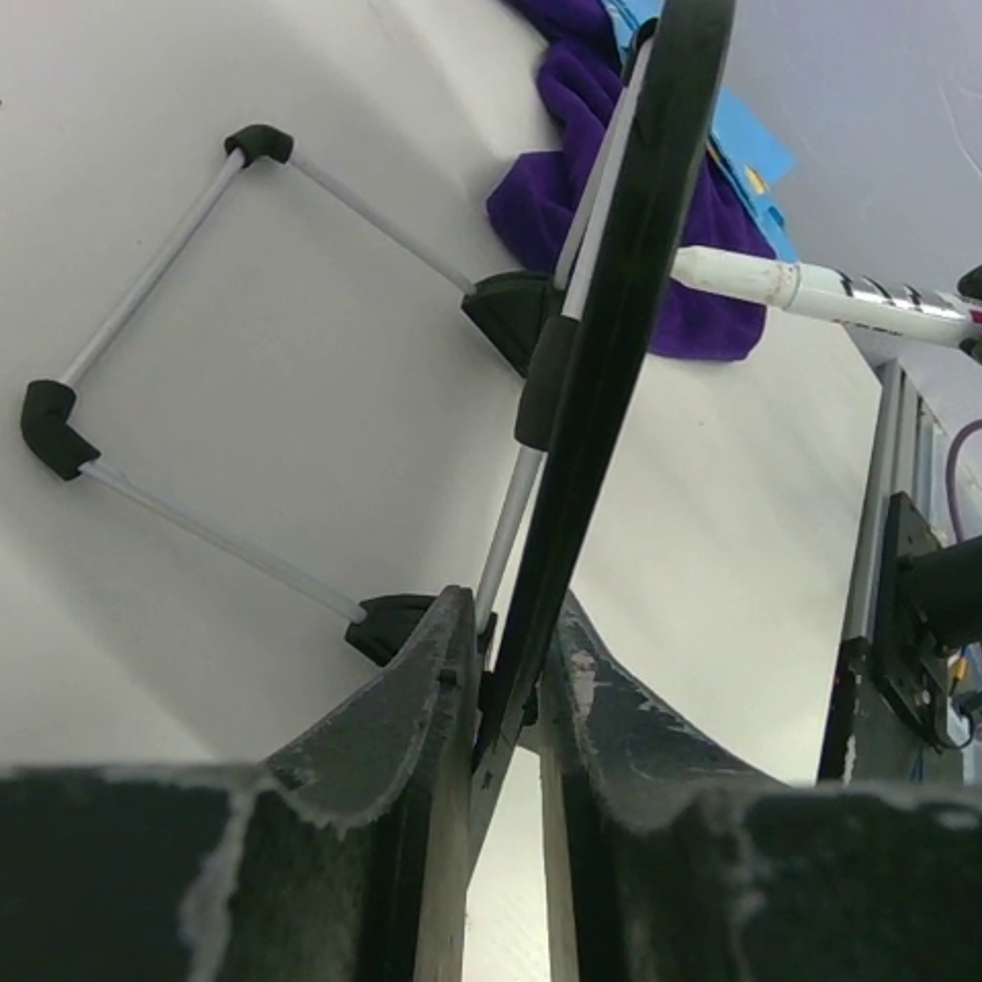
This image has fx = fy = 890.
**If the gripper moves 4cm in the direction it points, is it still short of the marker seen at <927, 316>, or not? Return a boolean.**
True

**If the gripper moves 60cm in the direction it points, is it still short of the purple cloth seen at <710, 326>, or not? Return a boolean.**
False

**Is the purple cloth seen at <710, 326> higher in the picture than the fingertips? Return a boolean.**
True

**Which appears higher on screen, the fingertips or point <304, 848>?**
The fingertips

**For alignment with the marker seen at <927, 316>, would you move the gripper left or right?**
Right

